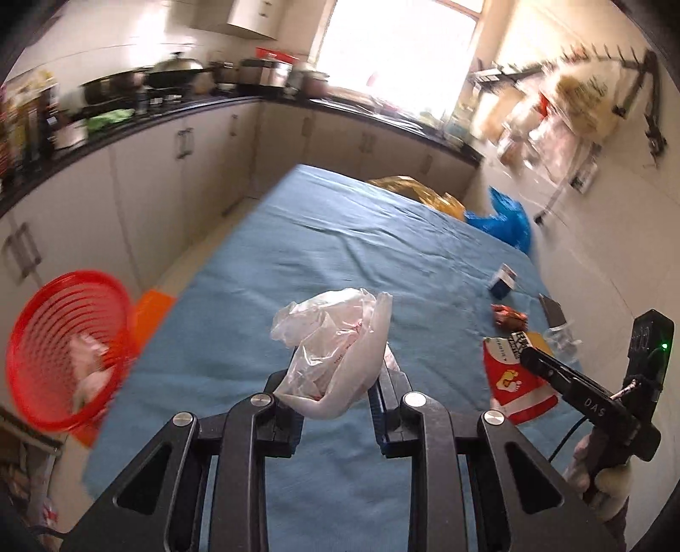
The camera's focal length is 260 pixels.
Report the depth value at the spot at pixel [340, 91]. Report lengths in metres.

1.658 metres

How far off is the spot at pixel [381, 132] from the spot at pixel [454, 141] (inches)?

24.6 inches

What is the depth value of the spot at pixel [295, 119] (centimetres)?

138.2 centimetres

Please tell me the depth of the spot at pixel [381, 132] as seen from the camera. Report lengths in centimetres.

137.0 centimetres

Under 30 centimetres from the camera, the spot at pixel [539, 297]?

no

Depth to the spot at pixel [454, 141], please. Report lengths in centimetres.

155.8 centimetres

